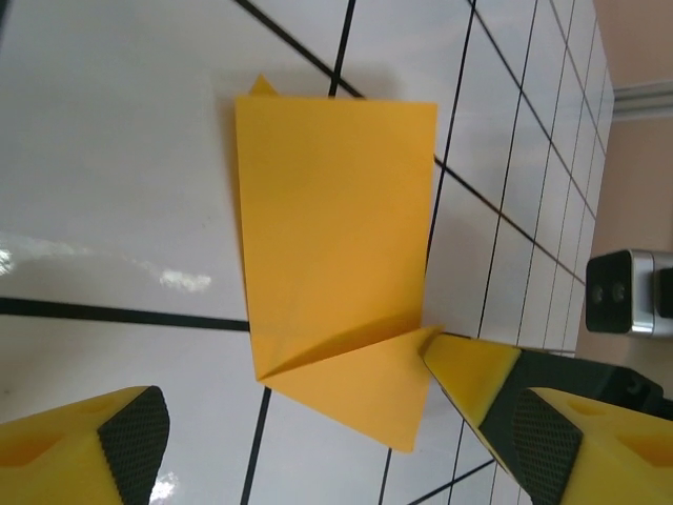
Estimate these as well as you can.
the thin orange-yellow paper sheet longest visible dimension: 14cm.
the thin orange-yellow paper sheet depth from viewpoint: 16cm.
